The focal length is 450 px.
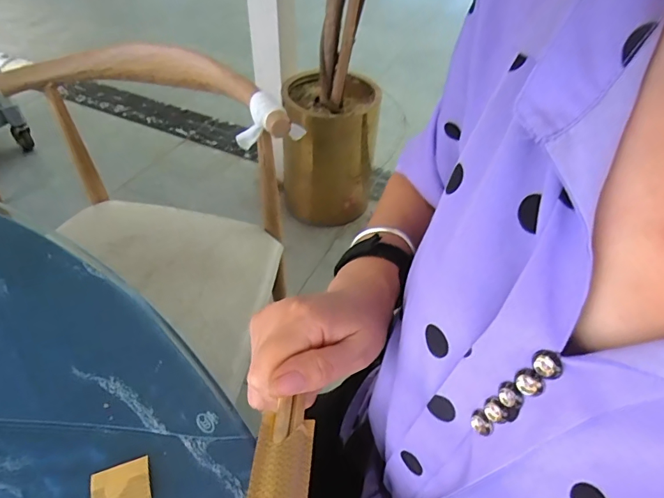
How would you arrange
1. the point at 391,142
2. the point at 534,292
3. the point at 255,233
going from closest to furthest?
the point at 534,292 → the point at 255,233 → the point at 391,142

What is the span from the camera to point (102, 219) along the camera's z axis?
843 mm

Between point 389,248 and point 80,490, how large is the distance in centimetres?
25.4

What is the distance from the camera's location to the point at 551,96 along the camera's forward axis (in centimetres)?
17.9

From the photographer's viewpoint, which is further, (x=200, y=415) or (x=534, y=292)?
(x=200, y=415)

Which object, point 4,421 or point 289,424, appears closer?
point 289,424

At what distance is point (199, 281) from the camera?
764 mm

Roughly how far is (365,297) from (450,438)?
97 millimetres

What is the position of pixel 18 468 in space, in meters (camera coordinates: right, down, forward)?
(-0.183, 0.128, 0.262)

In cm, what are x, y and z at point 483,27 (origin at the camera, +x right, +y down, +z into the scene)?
(8.7, -12.7, 25.7)

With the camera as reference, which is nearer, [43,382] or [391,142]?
[43,382]

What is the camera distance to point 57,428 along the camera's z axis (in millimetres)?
278

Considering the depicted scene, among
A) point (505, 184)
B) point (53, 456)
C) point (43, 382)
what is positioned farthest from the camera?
point (43, 382)

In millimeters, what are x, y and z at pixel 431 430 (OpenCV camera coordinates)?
(56, 101, 250)

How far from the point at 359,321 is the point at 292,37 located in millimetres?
1375

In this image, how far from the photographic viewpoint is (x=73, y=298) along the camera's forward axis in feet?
1.143

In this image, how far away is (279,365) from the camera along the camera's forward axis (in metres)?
0.229

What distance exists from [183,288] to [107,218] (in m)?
0.232

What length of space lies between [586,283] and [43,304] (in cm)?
36.3

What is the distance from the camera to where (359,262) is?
0.348m

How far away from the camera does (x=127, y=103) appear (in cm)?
192.6

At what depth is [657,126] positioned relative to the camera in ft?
0.524
